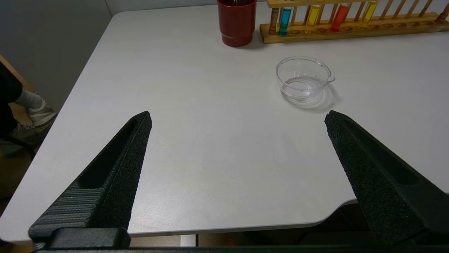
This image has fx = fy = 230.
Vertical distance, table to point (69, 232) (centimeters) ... 21.6
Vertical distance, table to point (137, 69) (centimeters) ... 0.0
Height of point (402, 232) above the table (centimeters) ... 20.2
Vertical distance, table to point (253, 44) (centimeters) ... 0.0
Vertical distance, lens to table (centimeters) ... 28.0
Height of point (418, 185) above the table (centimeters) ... 20.7
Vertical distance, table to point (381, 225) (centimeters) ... 19.3
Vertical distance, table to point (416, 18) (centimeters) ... 1.6
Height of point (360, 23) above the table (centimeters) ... 1.8
